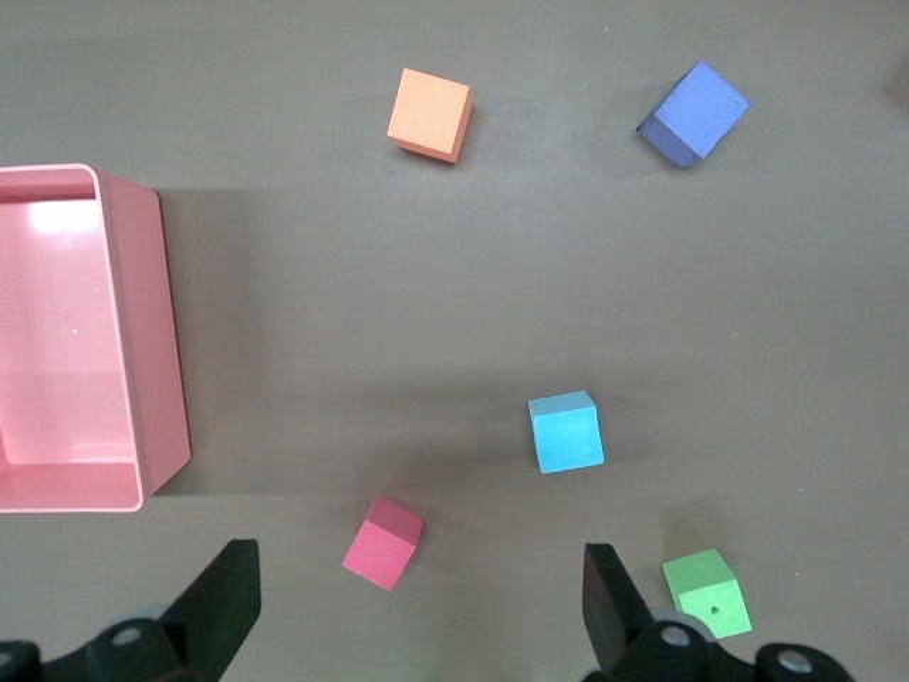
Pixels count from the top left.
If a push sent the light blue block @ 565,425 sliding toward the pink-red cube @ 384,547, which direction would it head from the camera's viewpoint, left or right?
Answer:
left
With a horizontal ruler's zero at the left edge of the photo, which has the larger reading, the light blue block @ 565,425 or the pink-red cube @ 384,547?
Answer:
the light blue block
